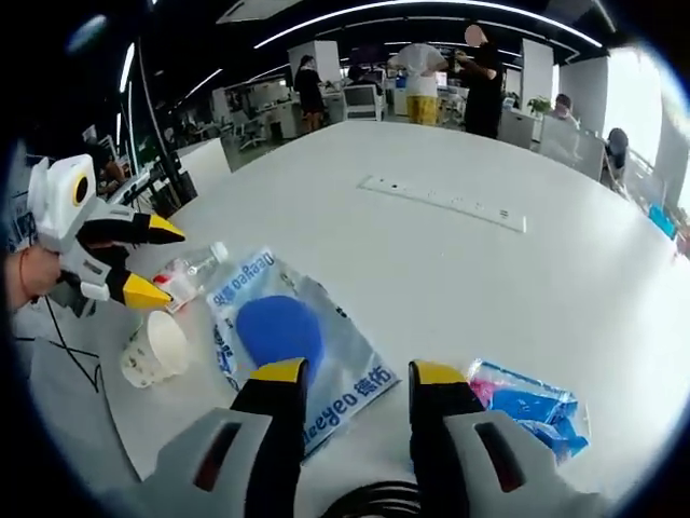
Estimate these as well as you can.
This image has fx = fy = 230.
Operator: Is the long white power strip seen at (x=442, y=202) nearer the camera than the white round table seen at (x=452, y=281), or is it the reverse?
Robot: white round table
Operator: Do you think the point at (x=508, y=411) or the red label seen at (x=175, y=285) is closer to the camera?
Robot: point at (x=508, y=411)
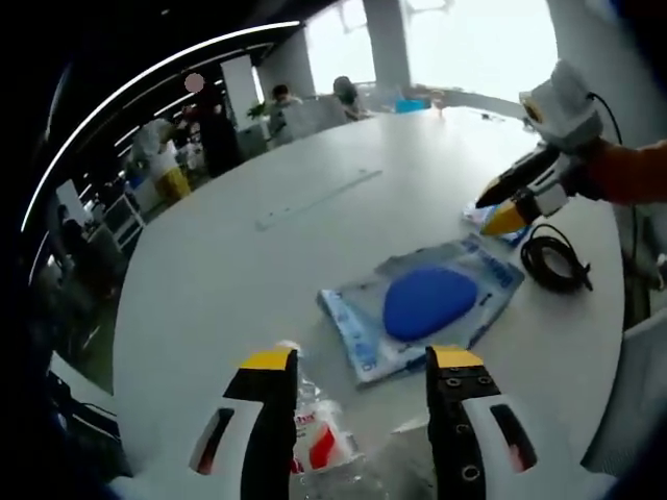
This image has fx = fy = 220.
Operator: Is the white round table seen at (x=261, y=271) nearer the camera than the point at (x=256, y=191), or is it the reverse?
Robot: white round table seen at (x=261, y=271)
Operator: Do you think the long white power strip seen at (x=318, y=198) or the point at (x=452, y=377) is closer to the camera?
Robot: point at (x=452, y=377)
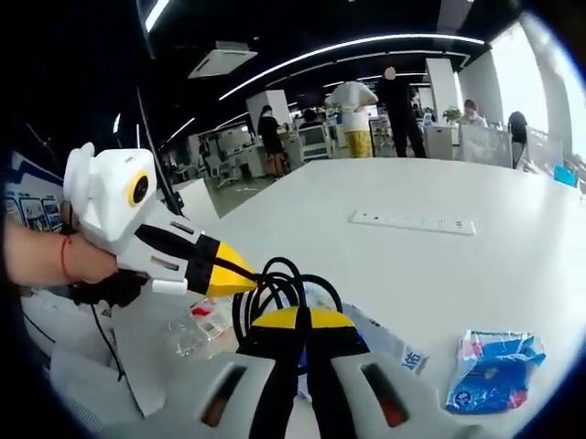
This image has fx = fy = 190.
Operator: Is the point at (x=326, y=241) nearer the camera than the point at (x=439, y=141), or is it the reverse?
Robot: point at (x=326, y=241)
Operator: Do you think the point at (x=366, y=208) or the white table seen at (x=385, y=256) is closer to the camera?
Robot: white table seen at (x=385, y=256)
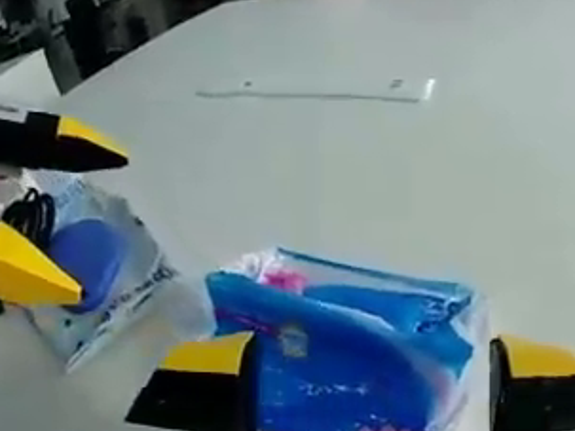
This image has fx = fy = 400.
Operator: Is the point at (x=333, y=213) nearer the camera than the blue pack seen at (x=346, y=361), or is it the reverse?
Robot: blue pack seen at (x=346, y=361)
Operator: Do you think the point at (x=200, y=143) or the point at (x=558, y=321) is closer to the camera?
Robot: point at (x=558, y=321)
